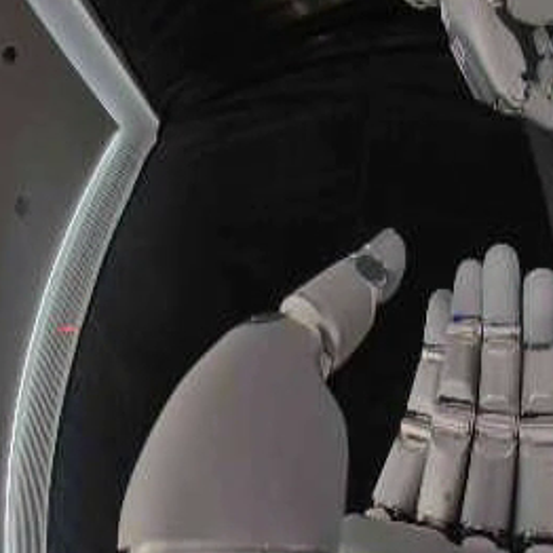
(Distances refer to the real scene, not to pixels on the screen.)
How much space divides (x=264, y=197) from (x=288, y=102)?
516mm

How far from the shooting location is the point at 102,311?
3.733 feet

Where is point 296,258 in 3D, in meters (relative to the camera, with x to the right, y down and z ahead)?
(0.056, -0.041, 0.831)

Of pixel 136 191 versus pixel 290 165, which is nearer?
pixel 290 165

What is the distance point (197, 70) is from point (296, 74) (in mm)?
542

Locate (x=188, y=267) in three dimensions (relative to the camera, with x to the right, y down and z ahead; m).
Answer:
(-0.304, -0.033, 1.014)

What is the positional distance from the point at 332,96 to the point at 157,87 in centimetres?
100.1

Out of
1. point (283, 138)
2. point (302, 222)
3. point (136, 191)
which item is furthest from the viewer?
point (136, 191)

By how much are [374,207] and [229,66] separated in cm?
116.4

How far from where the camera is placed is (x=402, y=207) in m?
0.750

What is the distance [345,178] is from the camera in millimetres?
905

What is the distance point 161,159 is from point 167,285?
790 mm

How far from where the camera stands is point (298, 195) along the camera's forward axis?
3.137ft

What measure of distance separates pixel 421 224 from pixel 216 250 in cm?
64.4

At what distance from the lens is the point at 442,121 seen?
0.856 metres

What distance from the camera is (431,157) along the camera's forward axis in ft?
2.603

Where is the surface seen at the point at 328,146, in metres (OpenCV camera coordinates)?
(0.169, -0.378, 1.018)

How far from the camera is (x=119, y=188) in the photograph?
1.432 metres

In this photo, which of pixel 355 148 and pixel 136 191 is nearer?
pixel 355 148

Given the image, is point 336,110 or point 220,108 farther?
point 220,108

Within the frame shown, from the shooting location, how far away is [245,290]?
2.805 ft

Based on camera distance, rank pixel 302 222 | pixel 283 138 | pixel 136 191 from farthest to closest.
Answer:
pixel 136 191
pixel 283 138
pixel 302 222

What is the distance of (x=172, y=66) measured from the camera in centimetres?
143.9
